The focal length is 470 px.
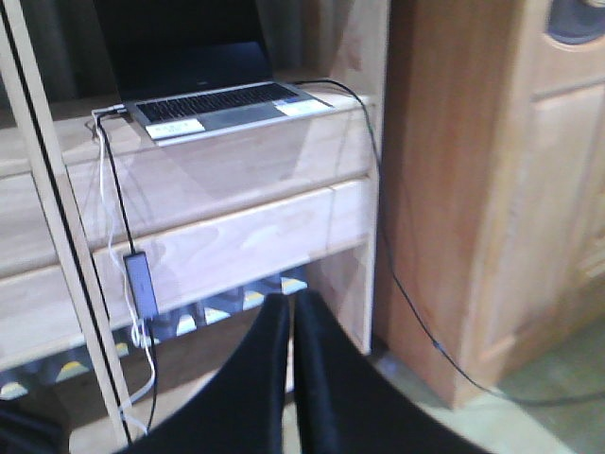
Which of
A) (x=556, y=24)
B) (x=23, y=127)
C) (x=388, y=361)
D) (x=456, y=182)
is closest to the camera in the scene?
(x=23, y=127)

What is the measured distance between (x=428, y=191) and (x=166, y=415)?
2.471ft

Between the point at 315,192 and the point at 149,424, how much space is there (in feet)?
1.985

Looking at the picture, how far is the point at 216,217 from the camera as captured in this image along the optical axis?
32.55 inches

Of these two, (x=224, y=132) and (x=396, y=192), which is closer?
(x=224, y=132)

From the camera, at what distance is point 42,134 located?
2.093 ft

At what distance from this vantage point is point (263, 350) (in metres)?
0.087

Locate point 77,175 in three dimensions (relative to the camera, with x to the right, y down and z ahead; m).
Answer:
(-0.310, -0.046, 0.680)

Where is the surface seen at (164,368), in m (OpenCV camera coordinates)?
(-0.310, 0.391, 1.141)

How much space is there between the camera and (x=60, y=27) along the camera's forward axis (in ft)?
2.912

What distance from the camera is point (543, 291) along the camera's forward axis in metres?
1.154

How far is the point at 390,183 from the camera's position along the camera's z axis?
44.03 inches

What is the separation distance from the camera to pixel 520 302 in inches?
43.86

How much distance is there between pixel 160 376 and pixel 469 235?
0.763m

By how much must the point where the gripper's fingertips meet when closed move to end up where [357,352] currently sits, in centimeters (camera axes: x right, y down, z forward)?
(1.2, -0.3, -3.4)

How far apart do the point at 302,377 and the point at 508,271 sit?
1.057m

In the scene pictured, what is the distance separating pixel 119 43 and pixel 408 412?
0.893 m

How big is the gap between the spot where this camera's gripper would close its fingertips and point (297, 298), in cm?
0.7

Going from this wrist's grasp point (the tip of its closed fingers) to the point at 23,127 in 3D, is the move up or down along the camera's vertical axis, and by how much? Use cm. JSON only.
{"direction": "up", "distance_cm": 13.6}

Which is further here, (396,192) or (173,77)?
(396,192)

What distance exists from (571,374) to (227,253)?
1011mm

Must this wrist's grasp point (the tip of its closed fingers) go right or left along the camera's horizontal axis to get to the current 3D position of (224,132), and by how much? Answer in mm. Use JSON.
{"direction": "left", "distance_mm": 103}

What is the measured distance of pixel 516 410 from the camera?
1.160 metres

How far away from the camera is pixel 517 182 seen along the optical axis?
0.910 m

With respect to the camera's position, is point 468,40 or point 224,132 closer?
point 224,132

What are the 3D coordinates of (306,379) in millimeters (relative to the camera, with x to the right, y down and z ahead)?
(2, 30, 83)

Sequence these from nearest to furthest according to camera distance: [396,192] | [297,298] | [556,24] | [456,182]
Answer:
[297,298] → [556,24] → [456,182] → [396,192]
